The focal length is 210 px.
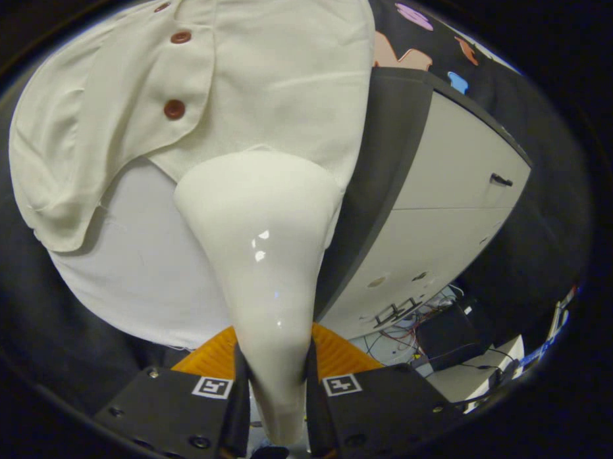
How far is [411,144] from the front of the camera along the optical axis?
0.450 feet

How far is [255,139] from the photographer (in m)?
0.121

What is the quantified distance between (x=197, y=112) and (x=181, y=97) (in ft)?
0.053

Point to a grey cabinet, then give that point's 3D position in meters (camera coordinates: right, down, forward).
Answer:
(446, 216), at (0.177, -0.019, 0.223)

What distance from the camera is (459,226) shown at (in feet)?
0.855

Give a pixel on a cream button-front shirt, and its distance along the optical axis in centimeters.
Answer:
(274, 77), 9.5 centimeters

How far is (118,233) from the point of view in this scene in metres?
0.121

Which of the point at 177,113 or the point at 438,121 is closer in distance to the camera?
the point at 177,113

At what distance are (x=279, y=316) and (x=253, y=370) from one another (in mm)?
40

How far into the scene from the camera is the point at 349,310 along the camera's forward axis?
34.6cm

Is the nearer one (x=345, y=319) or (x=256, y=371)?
(x=256, y=371)

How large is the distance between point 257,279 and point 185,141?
0.104 meters

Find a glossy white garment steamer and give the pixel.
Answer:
(265,254)

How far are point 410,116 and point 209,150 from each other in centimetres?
14.6

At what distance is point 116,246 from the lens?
125 mm

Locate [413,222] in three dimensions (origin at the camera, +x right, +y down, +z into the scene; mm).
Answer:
(115, -9, 206)

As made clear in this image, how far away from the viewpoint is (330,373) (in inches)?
2.93

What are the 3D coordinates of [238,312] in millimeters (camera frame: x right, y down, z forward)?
(-35, 50, 100)

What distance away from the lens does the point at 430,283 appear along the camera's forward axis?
1.344 ft

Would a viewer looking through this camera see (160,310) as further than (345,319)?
No
